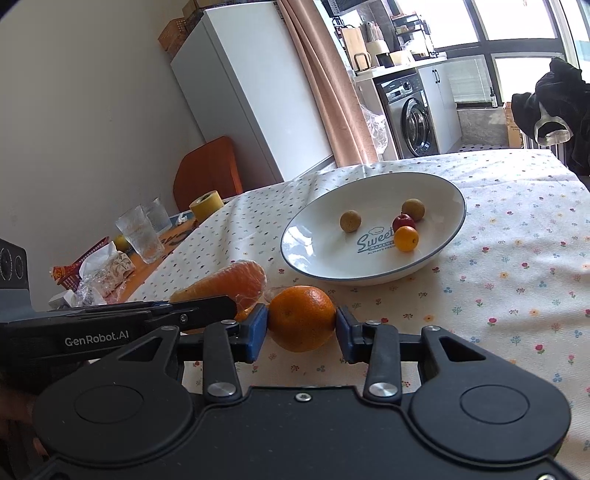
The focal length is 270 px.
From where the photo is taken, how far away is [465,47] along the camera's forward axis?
1.73 metres

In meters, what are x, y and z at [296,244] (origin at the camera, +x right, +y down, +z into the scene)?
(-0.007, 0.001, 0.314)

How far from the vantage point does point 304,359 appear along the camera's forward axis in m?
0.21

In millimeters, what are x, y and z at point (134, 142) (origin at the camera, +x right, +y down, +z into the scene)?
(-868, -522, 1154)

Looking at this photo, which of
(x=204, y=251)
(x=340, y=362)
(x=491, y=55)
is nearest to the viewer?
(x=340, y=362)

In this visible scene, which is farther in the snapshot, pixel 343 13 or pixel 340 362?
pixel 343 13

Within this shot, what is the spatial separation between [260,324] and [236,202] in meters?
0.54

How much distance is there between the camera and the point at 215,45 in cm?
85.8

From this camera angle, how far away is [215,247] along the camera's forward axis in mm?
473

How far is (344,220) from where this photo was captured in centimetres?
33.1

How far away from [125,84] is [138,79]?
73 mm

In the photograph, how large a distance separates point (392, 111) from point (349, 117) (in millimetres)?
489

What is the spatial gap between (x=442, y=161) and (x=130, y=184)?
4.484ft

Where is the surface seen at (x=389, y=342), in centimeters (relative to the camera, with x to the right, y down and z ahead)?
(2.8, 3.1, 8.1)

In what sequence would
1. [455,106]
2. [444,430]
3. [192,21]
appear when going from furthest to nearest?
[455,106], [192,21], [444,430]

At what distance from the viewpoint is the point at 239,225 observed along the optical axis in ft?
1.63

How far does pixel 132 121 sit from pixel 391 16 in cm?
255.9

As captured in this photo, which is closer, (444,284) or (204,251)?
(444,284)

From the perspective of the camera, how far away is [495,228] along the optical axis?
0.783 feet

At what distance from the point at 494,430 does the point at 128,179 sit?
4.958 ft

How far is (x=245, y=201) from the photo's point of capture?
633 millimetres

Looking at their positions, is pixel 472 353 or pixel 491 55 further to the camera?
pixel 491 55

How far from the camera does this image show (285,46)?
1.02 meters
